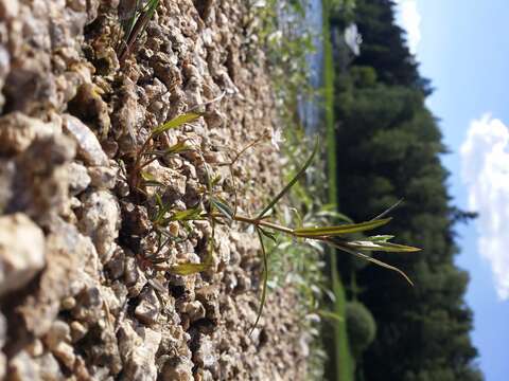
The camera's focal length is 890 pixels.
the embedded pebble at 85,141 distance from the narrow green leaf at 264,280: 11.0 cm
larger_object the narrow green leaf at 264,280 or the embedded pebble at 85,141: The narrow green leaf
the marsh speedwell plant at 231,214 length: 11.7 cm
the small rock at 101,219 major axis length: 2.2 cm
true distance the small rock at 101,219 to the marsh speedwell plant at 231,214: 7.2 cm
